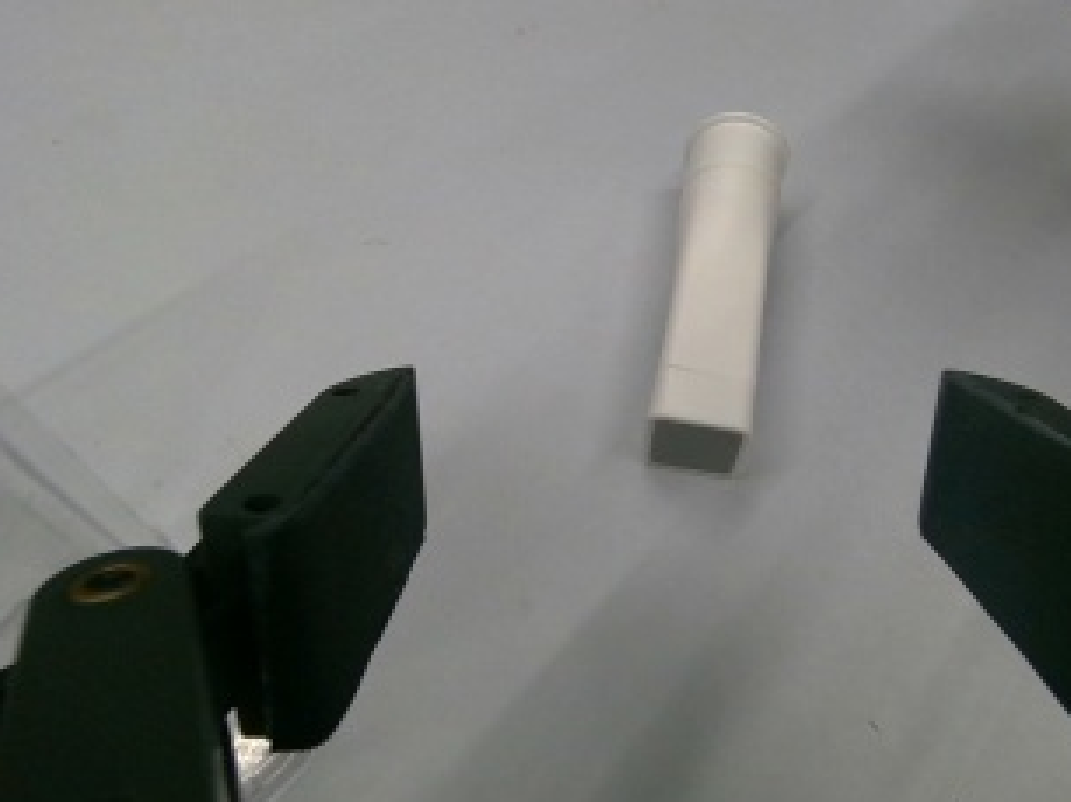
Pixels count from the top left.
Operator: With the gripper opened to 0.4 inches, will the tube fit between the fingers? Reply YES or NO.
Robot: NO
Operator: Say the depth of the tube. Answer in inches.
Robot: 6 inches
